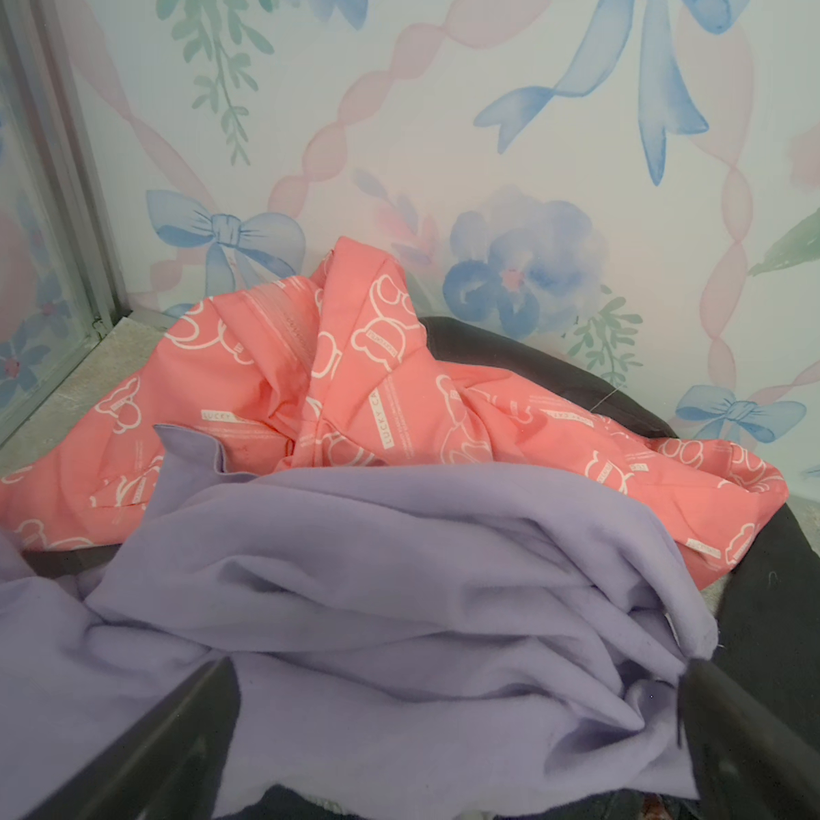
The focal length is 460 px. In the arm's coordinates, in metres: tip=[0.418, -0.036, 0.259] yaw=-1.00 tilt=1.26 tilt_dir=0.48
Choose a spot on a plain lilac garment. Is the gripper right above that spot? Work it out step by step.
Plain lilac garment: pixel (432, 610)
Going straight down, the gripper lands at: (362, 796)
Offset right in the image ≈ 0.014 m
Offset up in the image ≈ 0.049 m
Image right, in the arm's axes = (cos(yaw), sin(yaw)) = (cos(-1.00), sin(-1.00)) = (0.540, -0.841)
Image up, in the arm's axes = (-sin(yaw), cos(yaw)) = (0.841, 0.540)
Move = offset right × image right + offset up × image up = 0.014 × (0.540, -0.841) + 0.049 × (0.841, 0.540) = (0.049, 0.015) m
Goal = tip + move = (0.418, -0.036) + (0.049, 0.015) = (0.467, -0.021) m
Distance to move = √(0.049² + 0.015²) = 0.051 m
Lined up (within 0.02 m)? 0.051 ≥ 0.02, so no
